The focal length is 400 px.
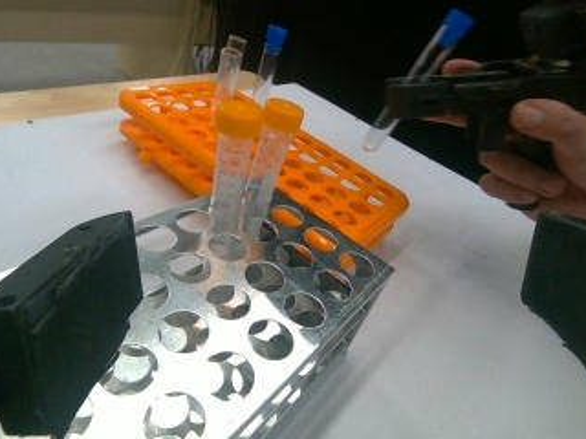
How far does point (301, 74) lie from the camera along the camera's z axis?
55.18 inches

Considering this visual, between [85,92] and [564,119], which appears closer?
[564,119]

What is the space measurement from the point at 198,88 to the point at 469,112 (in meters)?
0.258

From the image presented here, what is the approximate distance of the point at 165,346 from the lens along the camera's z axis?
0.139 m

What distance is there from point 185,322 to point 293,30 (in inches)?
55.46

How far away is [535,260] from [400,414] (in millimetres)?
171

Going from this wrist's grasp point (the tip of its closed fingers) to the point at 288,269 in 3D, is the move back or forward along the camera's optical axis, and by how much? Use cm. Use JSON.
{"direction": "forward", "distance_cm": 7.5}

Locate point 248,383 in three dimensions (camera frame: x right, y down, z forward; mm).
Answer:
(-16, 59, 141)

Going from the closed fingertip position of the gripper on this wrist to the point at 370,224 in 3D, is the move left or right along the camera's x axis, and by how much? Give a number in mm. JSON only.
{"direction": "right", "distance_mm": 47}

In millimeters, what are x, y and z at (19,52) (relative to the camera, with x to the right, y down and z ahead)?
(-1364, -835, 1951)

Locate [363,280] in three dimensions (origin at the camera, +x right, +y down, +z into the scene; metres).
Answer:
(0.035, 0.030, 0.198)

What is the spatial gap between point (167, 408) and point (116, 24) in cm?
172.5

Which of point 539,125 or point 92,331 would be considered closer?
point 92,331

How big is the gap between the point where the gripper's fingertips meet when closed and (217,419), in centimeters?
7.1

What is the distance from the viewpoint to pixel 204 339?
148 mm

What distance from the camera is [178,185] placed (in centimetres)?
33.8

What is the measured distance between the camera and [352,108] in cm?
129.8

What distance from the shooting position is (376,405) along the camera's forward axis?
229 millimetres

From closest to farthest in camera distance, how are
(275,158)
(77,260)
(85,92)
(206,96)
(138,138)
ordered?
(77,260) < (275,158) < (138,138) < (206,96) < (85,92)

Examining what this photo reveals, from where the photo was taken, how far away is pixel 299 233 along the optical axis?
0.213 m

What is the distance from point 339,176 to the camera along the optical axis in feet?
1.088

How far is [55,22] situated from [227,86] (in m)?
1.436

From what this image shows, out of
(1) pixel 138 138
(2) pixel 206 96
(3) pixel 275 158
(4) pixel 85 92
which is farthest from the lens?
(4) pixel 85 92

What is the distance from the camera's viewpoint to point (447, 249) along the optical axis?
1.247ft

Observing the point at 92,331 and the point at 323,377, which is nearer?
the point at 92,331

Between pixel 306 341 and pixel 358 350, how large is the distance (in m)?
0.110

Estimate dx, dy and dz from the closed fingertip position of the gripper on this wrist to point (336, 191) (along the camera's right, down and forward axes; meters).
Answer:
(0.025, -0.024, 0.203)
